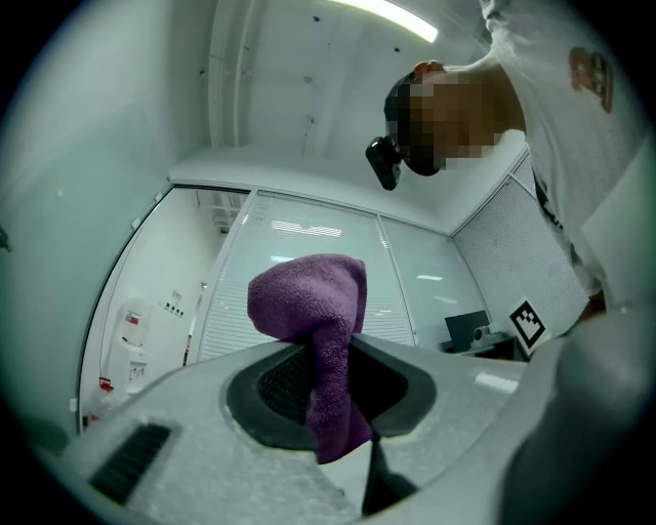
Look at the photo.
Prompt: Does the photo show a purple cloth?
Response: Yes

